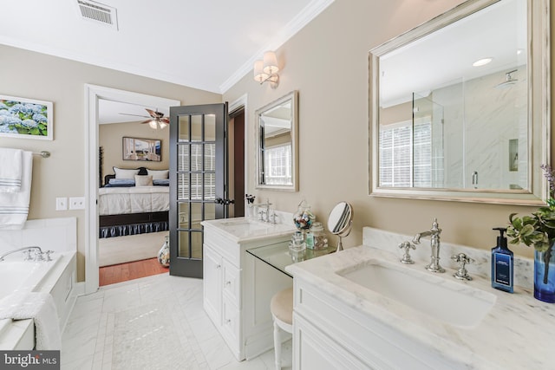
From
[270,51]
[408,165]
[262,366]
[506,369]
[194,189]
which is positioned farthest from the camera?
[194,189]

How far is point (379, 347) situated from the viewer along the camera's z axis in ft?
2.34

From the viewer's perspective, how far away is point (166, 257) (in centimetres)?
321

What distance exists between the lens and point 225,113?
2828 millimetres

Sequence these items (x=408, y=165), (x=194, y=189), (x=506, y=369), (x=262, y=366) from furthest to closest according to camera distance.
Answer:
(x=194, y=189) → (x=262, y=366) → (x=408, y=165) → (x=506, y=369)

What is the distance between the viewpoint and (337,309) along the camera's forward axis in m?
0.85

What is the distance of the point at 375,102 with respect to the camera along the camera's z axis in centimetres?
134

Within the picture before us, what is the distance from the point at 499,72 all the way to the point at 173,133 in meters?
2.97

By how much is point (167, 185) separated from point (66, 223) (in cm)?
401

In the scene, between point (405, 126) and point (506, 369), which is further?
point (405, 126)

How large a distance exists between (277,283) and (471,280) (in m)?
1.16

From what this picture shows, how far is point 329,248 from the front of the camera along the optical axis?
1.62 meters

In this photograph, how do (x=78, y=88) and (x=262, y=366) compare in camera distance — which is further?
(x=78, y=88)

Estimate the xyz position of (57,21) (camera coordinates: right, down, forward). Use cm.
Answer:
(-187, -139, 196)

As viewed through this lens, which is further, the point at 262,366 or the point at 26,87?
the point at 26,87

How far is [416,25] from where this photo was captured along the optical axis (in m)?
1.17

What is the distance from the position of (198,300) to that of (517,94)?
9.04ft

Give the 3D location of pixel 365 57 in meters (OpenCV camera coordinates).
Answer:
(0.54, -0.77, 1.40)

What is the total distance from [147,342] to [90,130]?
2.20 meters

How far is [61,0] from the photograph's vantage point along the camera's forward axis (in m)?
1.72

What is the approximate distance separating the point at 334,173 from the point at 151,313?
208cm

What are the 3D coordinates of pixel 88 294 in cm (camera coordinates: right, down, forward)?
(-204, 117, 248)

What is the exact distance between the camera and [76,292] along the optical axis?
2412mm
